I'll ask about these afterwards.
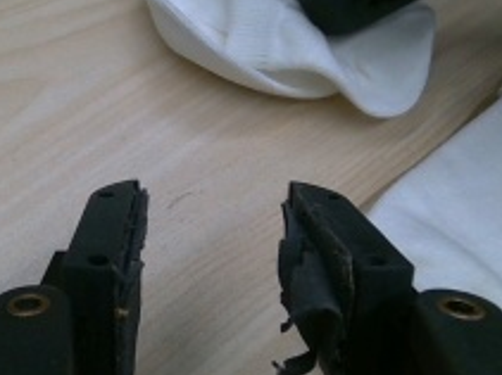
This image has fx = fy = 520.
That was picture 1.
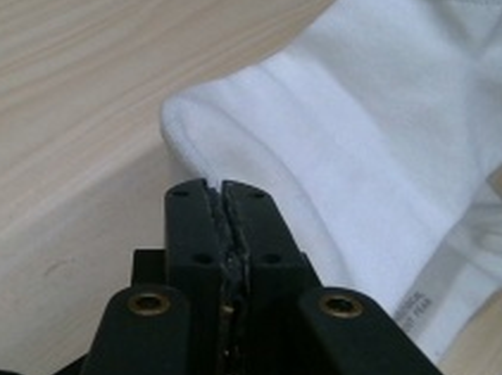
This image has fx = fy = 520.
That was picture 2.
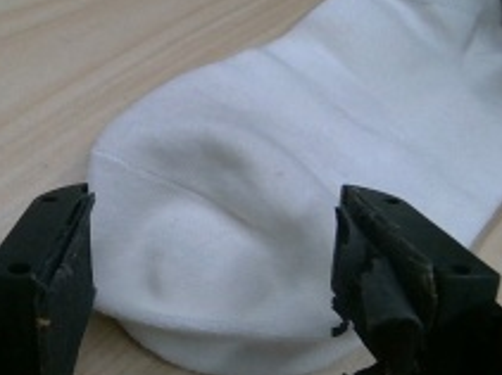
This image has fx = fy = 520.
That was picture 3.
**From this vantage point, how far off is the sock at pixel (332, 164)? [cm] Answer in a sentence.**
The sock at pixel (332, 164) is at a depth of 13.2cm.

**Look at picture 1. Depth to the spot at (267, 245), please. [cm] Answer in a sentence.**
The camera sees the spot at (267, 245) at a depth of 14.6cm.

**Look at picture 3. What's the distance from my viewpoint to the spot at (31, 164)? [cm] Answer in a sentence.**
Looking through the camera, the spot at (31, 164) is about 12.5cm away.

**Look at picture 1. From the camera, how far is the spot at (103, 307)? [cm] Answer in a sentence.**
From the lens, the spot at (103, 307) is about 7.3cm away.

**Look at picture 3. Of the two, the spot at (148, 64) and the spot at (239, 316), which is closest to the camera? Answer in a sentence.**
Of the spot at (148, 64) and the spot at (239, 316), nearest the camera position is the spot at (239, 316).

